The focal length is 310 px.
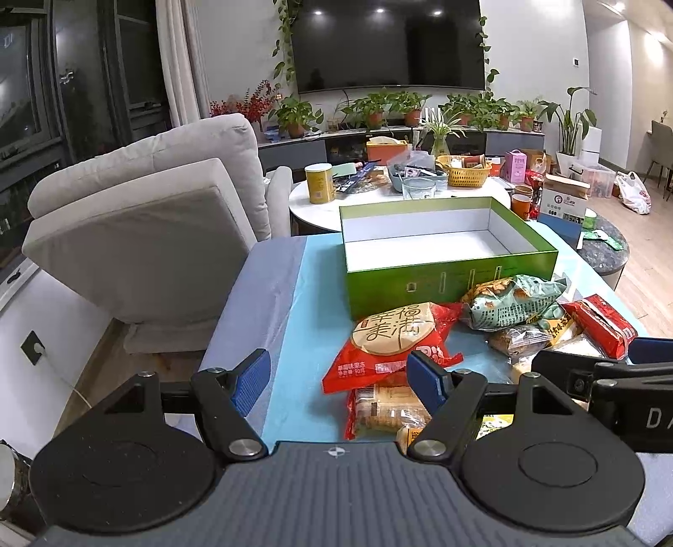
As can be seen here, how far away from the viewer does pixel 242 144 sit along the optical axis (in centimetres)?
53.5

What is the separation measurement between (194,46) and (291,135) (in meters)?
1.08

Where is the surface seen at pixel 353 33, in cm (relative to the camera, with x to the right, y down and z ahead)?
(13.1, -187.8, 183.4)

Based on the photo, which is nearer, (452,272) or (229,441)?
(229,441)

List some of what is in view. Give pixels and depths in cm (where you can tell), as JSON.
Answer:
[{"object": "grey armchair", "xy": [139, 235], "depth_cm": 49.3}, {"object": "round white side table", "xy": [379, 194]}, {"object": "green bag", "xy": [513, 302], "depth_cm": 29.2}, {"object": "empty green box", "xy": [446, 290], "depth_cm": 34.8}, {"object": "red round-cracker bag", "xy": [390, 340], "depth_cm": 26.2}]

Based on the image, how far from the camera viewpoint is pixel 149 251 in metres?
0.54

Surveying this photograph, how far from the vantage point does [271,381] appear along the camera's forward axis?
30.5cm

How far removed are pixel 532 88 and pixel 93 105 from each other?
3.36m

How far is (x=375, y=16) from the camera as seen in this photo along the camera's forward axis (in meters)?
1.75

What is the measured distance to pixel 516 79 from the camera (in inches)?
79.98

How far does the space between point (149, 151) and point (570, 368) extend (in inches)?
25.85

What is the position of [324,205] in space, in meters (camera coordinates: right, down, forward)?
(-0.034, -0.236, 0.943)

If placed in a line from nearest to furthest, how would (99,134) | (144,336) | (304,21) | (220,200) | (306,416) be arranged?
(306,416) < (220,200) < (144,336) < (99,134) < (304,21)

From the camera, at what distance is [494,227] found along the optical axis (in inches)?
19.35

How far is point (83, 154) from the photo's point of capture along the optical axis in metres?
1.10

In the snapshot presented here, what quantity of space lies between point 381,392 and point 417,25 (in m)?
2.67

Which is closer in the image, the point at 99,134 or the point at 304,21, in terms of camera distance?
the point at 99,134

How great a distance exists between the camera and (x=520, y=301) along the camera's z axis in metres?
0.29
